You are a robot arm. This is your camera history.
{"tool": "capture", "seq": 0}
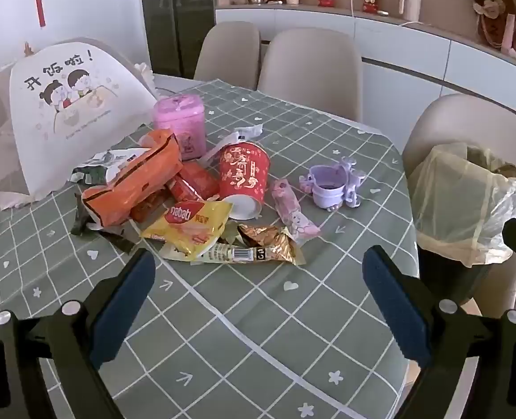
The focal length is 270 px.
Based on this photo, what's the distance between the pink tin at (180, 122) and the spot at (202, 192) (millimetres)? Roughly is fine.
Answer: approx. 117 millimetres
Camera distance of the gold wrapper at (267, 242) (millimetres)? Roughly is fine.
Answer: approx. 287 millimetres
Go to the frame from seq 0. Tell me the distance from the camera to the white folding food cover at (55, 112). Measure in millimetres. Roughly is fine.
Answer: approx. 397 millimetres
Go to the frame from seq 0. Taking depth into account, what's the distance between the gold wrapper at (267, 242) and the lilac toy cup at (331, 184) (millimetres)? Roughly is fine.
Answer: approx. 133 millimetres
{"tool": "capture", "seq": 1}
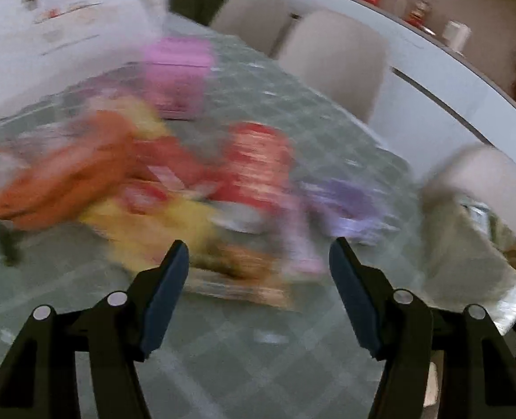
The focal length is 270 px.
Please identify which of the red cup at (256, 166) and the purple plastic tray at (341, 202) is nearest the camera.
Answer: the red cup
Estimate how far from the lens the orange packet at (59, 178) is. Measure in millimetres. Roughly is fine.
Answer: approx. 175 millimetres
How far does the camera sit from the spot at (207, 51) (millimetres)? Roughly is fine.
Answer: approx. 275 millimetres
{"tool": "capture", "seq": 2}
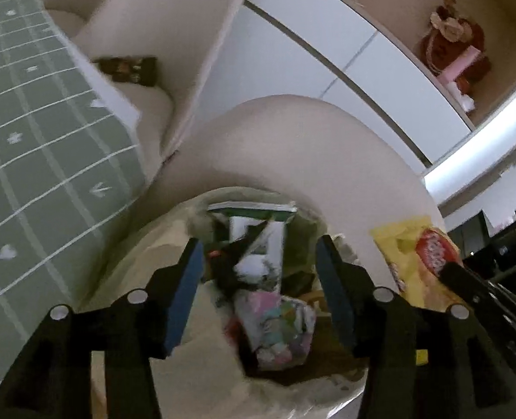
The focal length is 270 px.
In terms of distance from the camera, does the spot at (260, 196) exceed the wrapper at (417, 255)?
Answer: yes
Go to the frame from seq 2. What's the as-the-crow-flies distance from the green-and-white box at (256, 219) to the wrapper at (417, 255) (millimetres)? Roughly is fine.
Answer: approx. 141 millimetres
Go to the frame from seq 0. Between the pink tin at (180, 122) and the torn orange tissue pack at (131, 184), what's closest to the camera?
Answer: the torn orange tissue pack
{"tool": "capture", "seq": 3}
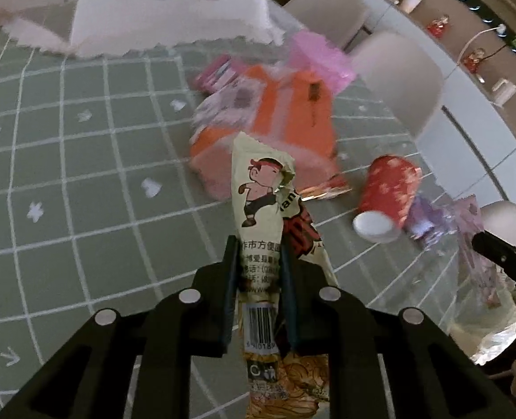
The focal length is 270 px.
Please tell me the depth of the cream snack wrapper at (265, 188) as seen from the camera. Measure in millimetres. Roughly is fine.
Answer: approx. 124 millimetres
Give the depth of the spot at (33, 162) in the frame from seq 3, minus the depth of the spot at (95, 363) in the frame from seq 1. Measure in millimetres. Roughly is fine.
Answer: 115 millimetres
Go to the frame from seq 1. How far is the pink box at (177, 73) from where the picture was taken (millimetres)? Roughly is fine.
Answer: approx. 263 millimetres
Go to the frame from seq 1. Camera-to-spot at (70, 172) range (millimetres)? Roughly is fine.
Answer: approx. 181 millimetres
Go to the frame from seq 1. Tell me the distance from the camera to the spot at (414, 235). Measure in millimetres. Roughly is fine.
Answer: approx. 310 millimetres
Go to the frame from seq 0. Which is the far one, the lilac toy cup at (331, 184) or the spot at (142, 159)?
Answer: the lilac toy cup at (331, 184)
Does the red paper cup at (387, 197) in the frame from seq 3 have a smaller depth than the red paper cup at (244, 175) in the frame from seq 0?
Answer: yes
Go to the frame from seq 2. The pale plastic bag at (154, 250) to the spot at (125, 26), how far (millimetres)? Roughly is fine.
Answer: approx. 807 millimetres
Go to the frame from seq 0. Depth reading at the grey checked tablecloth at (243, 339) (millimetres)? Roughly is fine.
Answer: approx. 236 millimetres
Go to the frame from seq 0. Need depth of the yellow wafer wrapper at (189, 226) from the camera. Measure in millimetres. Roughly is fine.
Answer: approx. 303 millimetres
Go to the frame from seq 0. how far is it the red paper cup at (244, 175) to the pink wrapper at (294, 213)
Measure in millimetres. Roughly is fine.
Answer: approx. 75 millimetres
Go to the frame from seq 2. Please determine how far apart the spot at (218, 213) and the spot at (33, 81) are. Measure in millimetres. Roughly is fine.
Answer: approx. 257 millimetres
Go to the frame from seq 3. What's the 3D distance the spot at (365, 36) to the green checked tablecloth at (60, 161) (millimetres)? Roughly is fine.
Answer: approx. 1141 millimetres
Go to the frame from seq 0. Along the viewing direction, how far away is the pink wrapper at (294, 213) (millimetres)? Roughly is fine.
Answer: approx. 326 millimetres
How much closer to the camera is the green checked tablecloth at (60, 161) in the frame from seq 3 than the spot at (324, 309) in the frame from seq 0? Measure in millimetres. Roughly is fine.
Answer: 77 millimetres
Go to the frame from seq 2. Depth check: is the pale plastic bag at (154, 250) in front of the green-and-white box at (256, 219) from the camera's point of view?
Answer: yes
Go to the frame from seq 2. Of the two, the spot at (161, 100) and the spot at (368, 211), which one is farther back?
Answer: the spot at (161, 100)
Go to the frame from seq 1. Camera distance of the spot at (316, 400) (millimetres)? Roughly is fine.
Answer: approx. 172 millimetres
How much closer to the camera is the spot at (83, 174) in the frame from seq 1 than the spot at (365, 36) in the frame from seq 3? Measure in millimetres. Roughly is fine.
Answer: 696 millimetres
